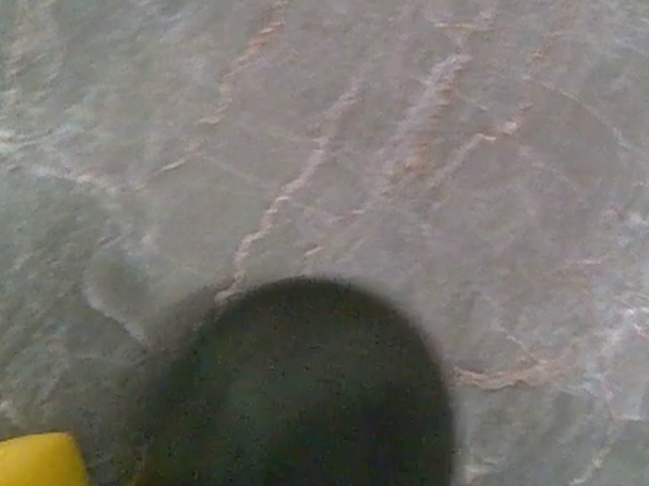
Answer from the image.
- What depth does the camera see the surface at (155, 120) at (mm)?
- 107 millimeters
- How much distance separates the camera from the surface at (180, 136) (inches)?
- 4.3 inches
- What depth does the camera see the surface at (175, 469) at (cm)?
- 10.6 centimeters
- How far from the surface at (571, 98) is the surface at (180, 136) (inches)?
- 3.0 inches
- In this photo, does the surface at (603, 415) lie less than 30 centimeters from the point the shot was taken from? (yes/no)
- yes
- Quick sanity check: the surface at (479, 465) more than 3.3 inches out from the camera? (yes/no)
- yes
